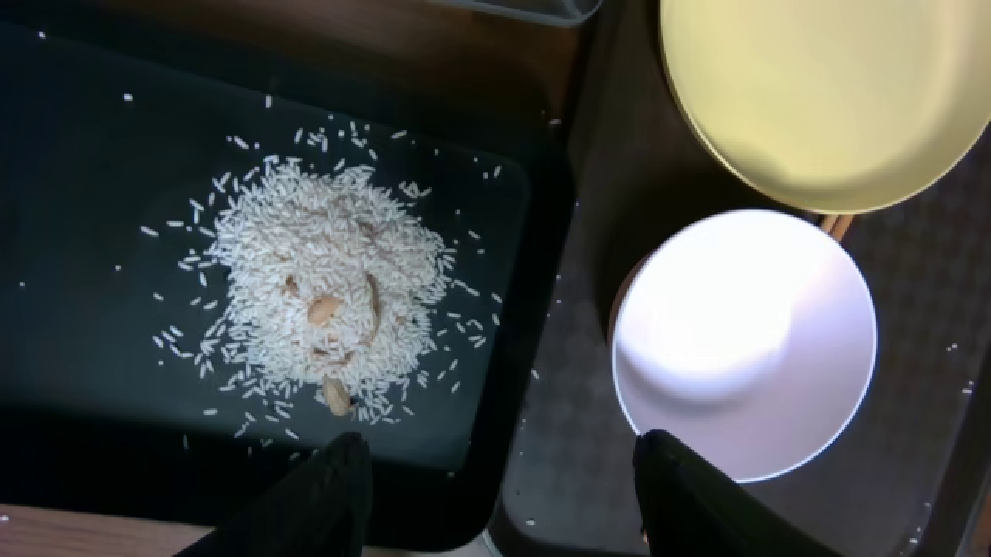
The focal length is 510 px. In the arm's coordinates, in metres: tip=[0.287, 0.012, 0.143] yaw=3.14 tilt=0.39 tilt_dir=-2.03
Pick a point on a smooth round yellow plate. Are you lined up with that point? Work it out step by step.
Smooth round yellow plate: at (830, 87)
Spot straight below the gripper: (442, 315)
Error right in the image ≈ 0.196 m
Error up in the image ≈ 0.114 m
Image right, in the arm's axes = (cos(yaw), sin(yaw)) = (cos(3.14), sin(3.14)) = (-1.000, 0.002)
Image up, in the arm's axes = (-sin(yaw), cos(yaw)) = (-0.002, -1.000)
Move = error right · image right + error up · image up = 0.196 · (-1.000, 0.002) + 0.114 · (-0.002, -1.000) = (-0.196, -0.114) m
New position = tip + move = (0.287, 0.012) + (-0.196, -0.114) = (0.091, -0.102) m
Length of the move = √((-0.196)² + (-0.114)²) = 0.227 m
Lined up (within 0.02 m)? 0.227 ≥ 0.02, so no
